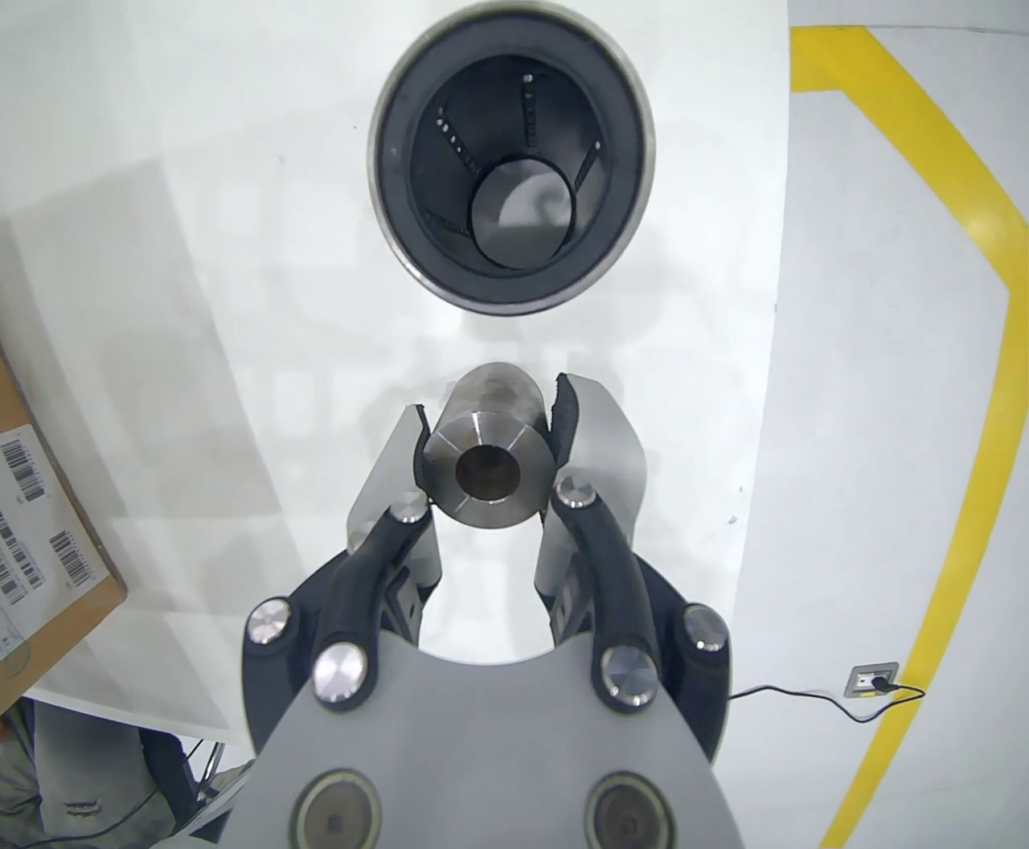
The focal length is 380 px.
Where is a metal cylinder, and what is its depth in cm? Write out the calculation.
Location: (487, 452)
Endpoints: (424, 457), (545, 437)
Apparent span = √((545 − 424)² + (457 − 437)²) = 123 px
Real span ≈ 3.3 cm
Depth = focal length × real span / apparent span = 380 × 3.3 / 123 = 10.2 cm
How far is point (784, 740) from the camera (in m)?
0.985
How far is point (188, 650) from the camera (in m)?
0.242
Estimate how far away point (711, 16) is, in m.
0.098
